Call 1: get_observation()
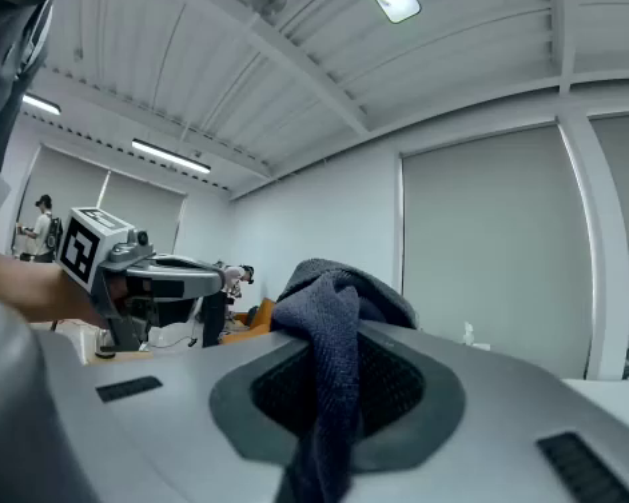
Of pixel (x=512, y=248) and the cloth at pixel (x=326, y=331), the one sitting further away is pixel (x=512, y=248).
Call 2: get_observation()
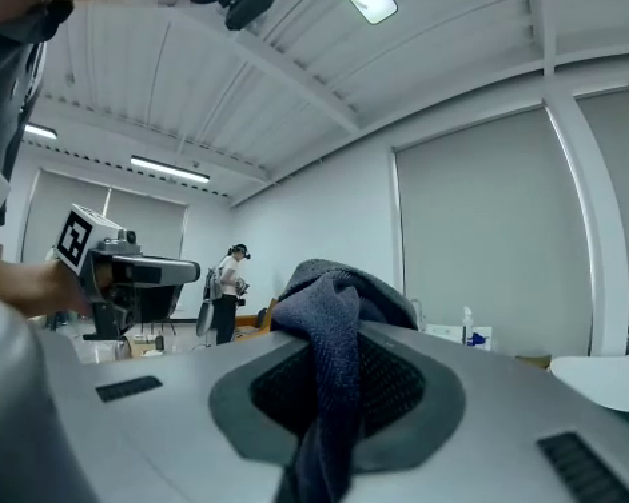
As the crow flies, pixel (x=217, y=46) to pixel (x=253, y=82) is 0.49 metres.
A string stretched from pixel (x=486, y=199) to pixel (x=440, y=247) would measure 0.59 metres.
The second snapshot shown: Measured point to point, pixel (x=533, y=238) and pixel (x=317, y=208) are 2.36 metres apart.
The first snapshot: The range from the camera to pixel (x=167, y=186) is 3.68 metres.
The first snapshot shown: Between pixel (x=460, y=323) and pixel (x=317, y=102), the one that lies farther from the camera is pixel (x=317, y=102).
